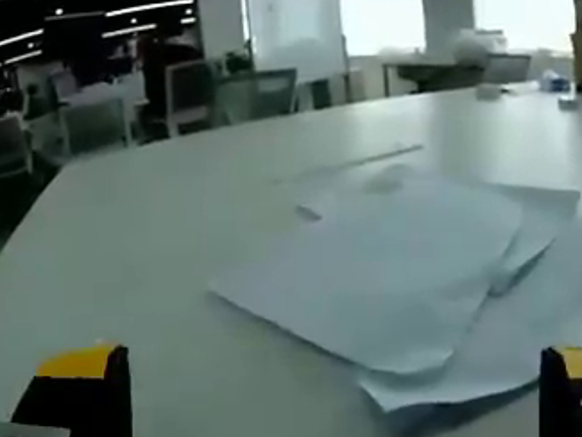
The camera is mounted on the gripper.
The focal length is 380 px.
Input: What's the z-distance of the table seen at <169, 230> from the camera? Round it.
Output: about 46 centimeters
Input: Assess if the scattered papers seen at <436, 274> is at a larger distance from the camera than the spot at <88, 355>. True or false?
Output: true
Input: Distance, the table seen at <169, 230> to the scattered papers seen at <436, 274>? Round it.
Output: about 32 centimeters
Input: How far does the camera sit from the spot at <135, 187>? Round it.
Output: about 66 centimeters
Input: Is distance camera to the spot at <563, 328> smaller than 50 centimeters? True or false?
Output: true
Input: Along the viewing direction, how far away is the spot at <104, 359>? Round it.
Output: about 10 centimeters
